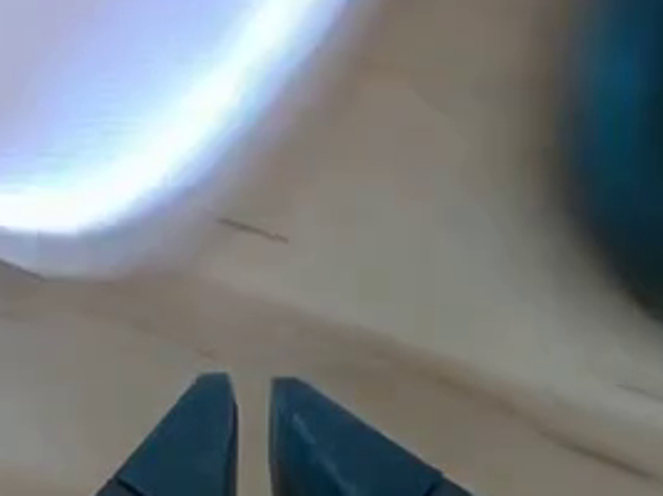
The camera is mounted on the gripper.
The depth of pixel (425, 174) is 146 mm.
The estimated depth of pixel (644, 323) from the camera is 141 mm.
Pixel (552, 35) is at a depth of 147 mm.
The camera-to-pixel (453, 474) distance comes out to 140 mm.
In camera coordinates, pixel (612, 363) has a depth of 141 mm.
